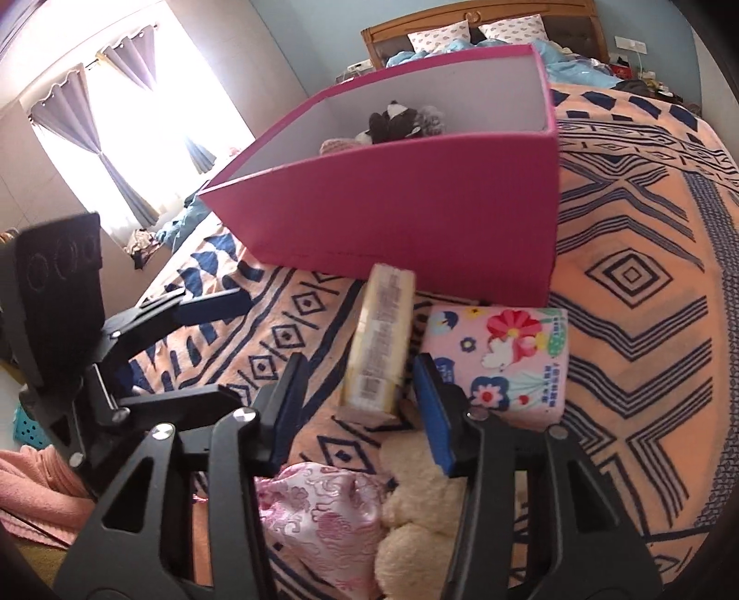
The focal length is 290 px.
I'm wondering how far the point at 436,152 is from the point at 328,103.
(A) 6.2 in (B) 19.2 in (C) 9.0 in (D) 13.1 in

(D)

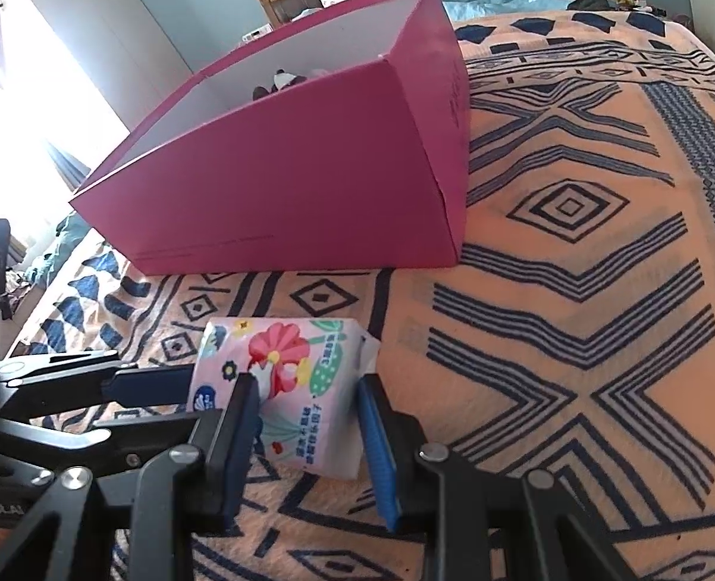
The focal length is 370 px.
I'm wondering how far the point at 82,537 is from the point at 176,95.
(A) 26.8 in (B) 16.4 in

(B)

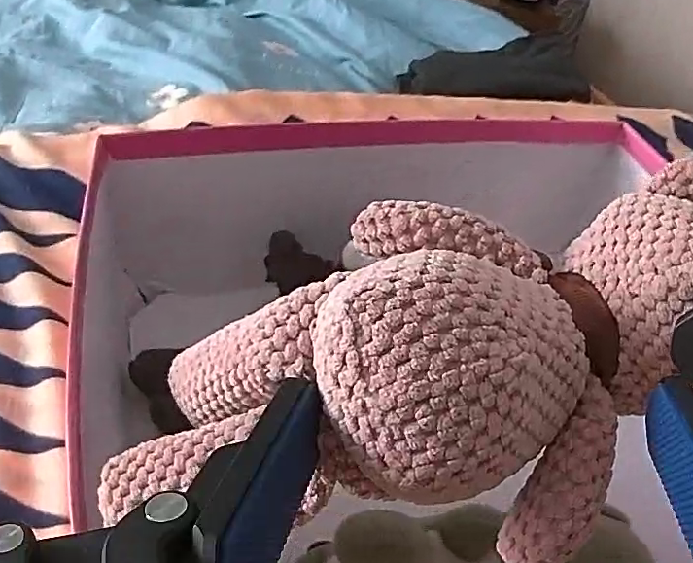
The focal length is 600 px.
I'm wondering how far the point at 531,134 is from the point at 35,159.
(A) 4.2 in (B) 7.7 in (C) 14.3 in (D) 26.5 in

(C)

